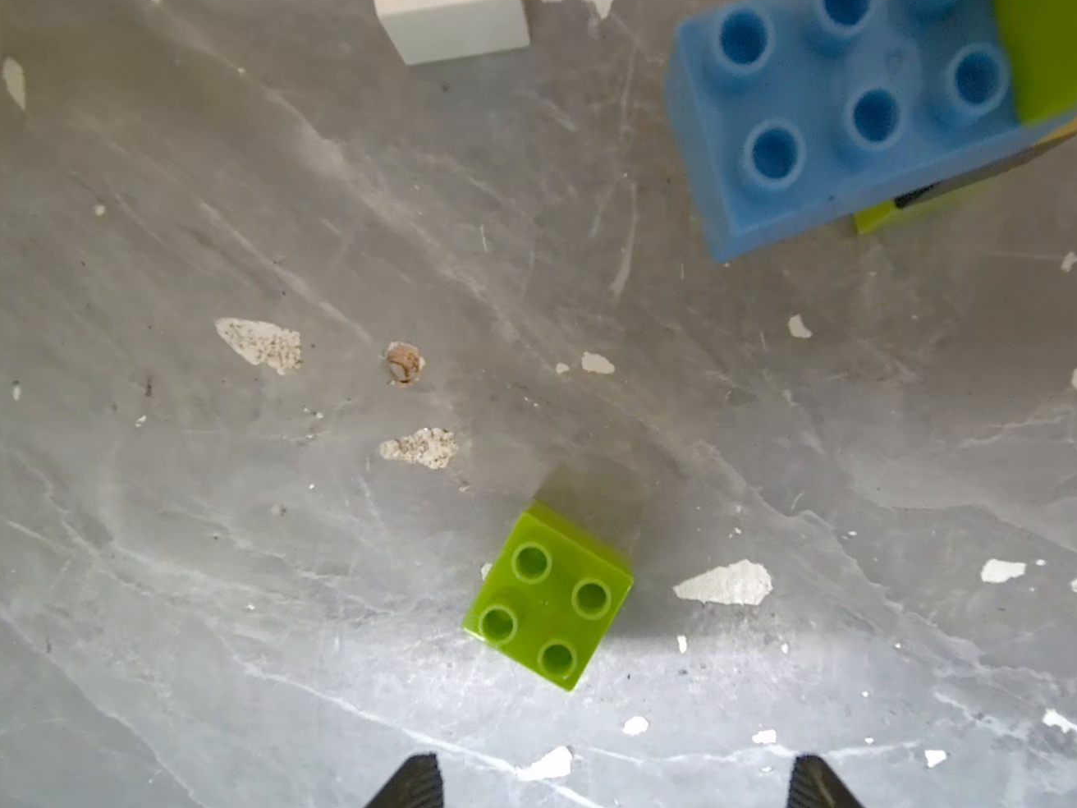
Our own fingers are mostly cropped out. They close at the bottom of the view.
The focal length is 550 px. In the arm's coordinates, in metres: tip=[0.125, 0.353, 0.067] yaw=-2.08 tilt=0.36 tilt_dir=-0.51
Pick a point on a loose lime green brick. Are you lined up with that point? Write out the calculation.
Loose lime green brick: pixel (549, 596)
Where the gripper would land: (612, 637)
Gap right in the picture: about -0.015 m
Gap up in the picture: about 0.017 m
Picture right, in the arm's axes = (cos(yaw), sin(yaw)) = (cos(-2.08), sin(-2.08)) = (-0.487, -0.873)
Picture up, in the arm's axes = (-sin(yaw), cos(yaw)) = (0.873, -0.487)
Move = gap right * picture right + gap up * picture up = -0.015 * (-0.487, -0.873) + 0.017 * (0.873, -0.487) = (0.022, 0.005) m
New position = tip + move = (0.125, 0.353) + (0.022, 0.005) = (0.147, 0.358) m
Distance to move = sqrt(0.022^2 + 0.005^2) = 0.023 m
Lined up (within 0.02 m)? 0.023 >= 0.02, so no
